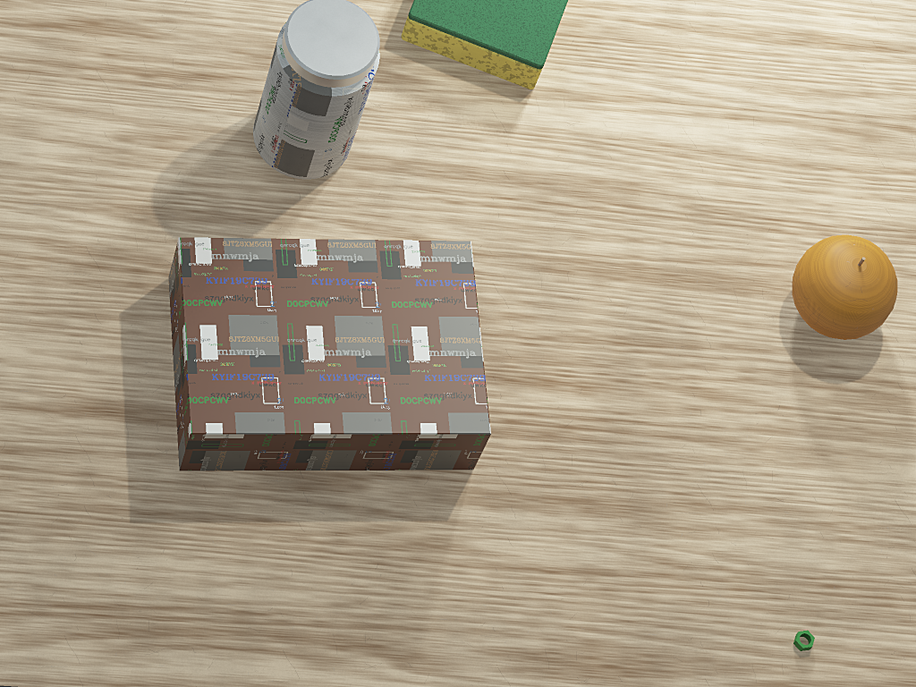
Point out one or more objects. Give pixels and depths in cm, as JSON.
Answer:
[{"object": "nut", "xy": [808, 637], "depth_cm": 228.5}]

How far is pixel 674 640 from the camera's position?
2.266 metres

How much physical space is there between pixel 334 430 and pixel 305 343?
0.230 feet

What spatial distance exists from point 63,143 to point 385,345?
0.300 meters

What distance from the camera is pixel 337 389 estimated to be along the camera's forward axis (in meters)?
2.231

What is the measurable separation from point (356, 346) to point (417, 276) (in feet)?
0.245

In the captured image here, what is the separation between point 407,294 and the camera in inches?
89.58

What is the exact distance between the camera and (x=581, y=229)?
240.4 cm

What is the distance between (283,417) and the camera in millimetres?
2213

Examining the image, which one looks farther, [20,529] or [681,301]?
[681,301]

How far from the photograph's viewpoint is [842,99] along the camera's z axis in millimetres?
2504

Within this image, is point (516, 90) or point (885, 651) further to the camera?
point (516, 90)

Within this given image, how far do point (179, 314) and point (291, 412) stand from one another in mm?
114

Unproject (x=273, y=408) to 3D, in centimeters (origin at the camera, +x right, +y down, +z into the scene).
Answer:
(-12.9, 4.5, 221.4)

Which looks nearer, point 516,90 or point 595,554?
point 595,554

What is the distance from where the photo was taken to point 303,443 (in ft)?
7.298

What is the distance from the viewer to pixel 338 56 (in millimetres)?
2253

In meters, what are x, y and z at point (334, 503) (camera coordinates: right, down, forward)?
(-0.089, 0.114, 2.262)
